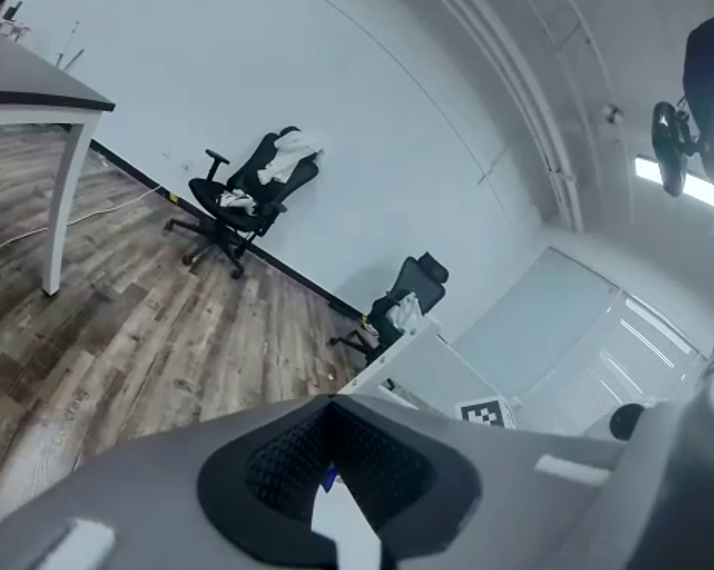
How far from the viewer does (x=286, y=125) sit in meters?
1.597

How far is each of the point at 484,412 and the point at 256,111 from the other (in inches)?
85.42

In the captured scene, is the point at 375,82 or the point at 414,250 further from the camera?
the point at 414,250

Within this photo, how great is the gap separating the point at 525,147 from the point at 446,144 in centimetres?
118.5

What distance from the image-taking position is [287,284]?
7.006ft

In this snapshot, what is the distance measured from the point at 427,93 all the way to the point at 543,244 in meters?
2.489

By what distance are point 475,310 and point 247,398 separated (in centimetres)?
309.2

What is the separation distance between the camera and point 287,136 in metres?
1.571

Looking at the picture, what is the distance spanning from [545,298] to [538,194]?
1.353 m

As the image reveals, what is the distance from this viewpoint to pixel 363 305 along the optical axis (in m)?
2.702

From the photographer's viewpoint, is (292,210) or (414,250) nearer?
(292,210)

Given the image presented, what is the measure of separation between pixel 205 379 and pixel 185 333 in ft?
0.869

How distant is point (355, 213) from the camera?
214.7 centimetres

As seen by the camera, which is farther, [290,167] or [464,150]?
[464,150]

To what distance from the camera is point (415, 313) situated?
2.023 meters

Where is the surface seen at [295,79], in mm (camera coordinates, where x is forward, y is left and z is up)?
(1425, 443, 1632)

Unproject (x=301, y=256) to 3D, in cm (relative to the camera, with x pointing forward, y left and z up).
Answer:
(221.6, 54.1, 28.1)

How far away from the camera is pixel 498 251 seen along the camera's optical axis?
9.325 ft

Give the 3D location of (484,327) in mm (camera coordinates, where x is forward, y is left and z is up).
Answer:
(2939, -1718, -565)

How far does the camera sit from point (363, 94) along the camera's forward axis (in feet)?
5.351

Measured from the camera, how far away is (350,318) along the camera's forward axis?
2.624 m
